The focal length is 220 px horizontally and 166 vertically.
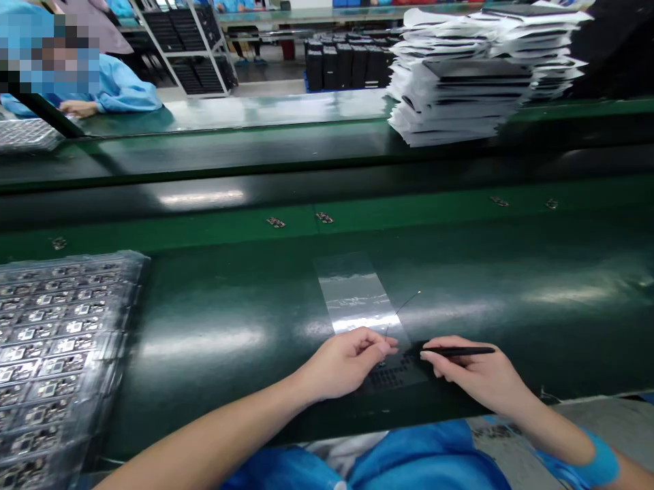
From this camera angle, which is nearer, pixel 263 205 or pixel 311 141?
pixel 263 205

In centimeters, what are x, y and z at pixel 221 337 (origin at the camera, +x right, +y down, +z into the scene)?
(-16.3, 19.1, 33.1)

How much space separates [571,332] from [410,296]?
0.838 ft

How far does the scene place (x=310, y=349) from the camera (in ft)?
1.045

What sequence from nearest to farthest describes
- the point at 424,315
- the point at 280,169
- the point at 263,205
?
1. the point at 424,315
2. the point at 263,205
3. the point at 280,169

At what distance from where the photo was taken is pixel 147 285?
0.386 m

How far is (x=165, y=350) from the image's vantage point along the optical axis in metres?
0.321

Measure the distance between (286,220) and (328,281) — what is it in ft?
0.703

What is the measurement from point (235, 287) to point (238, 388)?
0.189 metres

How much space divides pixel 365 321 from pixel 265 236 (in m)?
0.287

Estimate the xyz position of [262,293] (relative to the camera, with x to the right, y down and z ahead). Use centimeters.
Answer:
(-11.4, 11.4, 38.0)

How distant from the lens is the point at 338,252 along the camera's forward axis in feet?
1.412

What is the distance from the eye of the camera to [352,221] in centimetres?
48.6

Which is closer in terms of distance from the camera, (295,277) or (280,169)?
(295,277)

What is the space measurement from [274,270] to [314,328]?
0.491 feet

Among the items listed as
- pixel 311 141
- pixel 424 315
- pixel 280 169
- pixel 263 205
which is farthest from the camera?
pixel 311 141

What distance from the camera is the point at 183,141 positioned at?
29.17 inches

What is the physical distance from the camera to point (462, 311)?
14.11 inches

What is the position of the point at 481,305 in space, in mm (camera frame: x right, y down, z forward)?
(256, 133, 364)

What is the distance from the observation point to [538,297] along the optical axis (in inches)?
14.84

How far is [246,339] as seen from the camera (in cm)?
32.9

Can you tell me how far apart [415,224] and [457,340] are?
0.980ft
